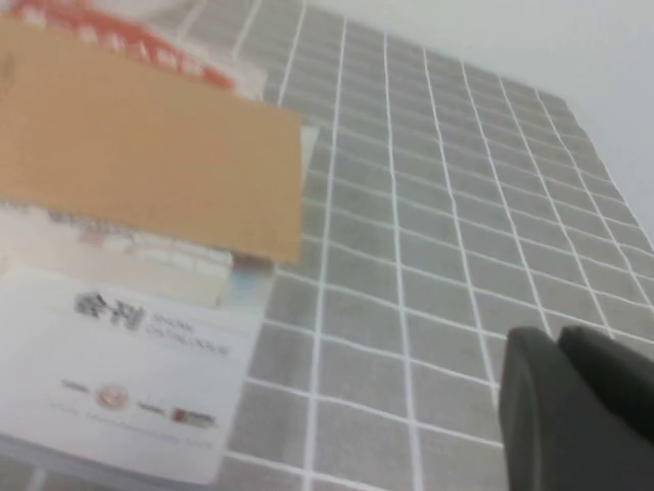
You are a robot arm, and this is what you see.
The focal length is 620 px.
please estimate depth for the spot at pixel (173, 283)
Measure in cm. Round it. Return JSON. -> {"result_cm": 28}
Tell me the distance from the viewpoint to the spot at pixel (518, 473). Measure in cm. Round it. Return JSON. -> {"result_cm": 11}
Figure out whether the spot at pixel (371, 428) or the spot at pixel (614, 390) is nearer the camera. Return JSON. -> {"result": "spot at pixel (614, 390)"}
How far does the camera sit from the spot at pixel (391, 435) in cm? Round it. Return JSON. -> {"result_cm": 27}
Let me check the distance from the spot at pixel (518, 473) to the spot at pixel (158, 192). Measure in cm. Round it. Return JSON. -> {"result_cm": 23}
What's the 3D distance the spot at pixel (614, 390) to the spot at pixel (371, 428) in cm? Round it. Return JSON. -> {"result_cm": 19}
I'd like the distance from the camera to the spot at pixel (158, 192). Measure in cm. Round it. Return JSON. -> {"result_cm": 29}
